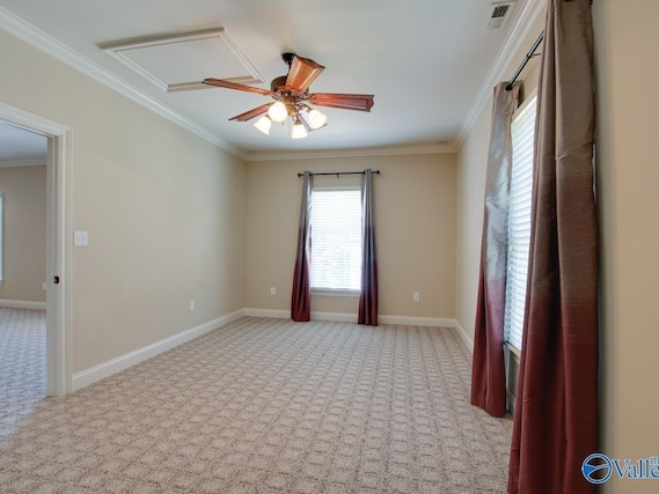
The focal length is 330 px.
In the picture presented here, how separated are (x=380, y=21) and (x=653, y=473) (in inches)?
101

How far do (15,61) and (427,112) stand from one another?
356cm

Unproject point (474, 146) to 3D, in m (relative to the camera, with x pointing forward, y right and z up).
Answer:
(3.76, 1.62, 1.13)

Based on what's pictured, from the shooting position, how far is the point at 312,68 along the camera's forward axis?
2160 mm

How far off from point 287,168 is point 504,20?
150 inches

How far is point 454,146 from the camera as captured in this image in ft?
16.1

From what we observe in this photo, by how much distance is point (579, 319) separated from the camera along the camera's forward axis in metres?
1.29

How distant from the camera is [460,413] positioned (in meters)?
2.44

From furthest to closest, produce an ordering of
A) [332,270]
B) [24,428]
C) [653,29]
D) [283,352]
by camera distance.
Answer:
1. [332,270]
2. [283,352]
3. [24,428]
4. [653,29]

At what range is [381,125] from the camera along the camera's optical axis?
4.12 metres

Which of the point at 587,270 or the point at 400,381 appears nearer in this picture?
the point at 587,270

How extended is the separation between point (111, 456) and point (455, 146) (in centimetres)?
505

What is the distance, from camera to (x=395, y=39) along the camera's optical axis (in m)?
2.38

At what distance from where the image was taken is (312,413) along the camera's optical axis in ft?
7.86

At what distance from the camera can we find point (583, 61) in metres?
1.34

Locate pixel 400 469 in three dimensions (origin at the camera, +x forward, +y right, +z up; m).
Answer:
(1.82, 0.38, -1.21)

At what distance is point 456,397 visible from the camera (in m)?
2.70

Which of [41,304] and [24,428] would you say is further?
[41,304]

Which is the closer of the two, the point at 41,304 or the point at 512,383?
the point at 512,383

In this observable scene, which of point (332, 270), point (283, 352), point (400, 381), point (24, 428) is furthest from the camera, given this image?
point (332, 270)

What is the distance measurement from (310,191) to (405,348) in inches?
110

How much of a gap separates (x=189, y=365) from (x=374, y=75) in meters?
3.22

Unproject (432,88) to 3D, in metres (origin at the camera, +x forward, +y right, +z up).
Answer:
(3.13, 0.96, 1.48)
